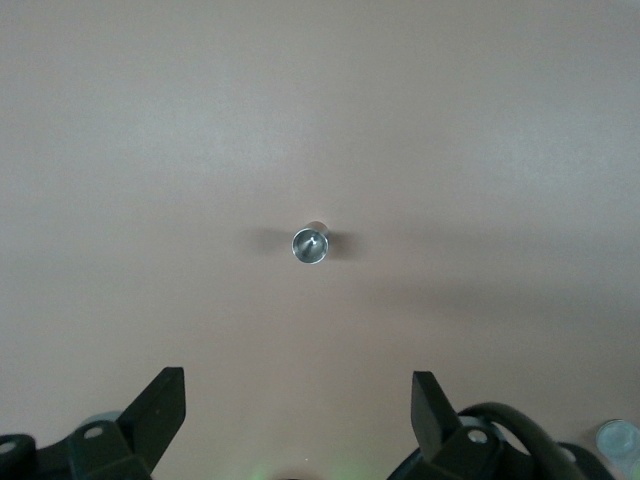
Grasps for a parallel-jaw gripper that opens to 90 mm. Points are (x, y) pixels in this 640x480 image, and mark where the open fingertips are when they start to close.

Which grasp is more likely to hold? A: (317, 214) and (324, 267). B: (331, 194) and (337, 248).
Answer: A

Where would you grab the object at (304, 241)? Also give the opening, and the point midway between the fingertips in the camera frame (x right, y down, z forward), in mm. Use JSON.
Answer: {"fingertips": [[288, 241], [334, 242]], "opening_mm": 66, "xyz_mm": [-17, -3, 551]}

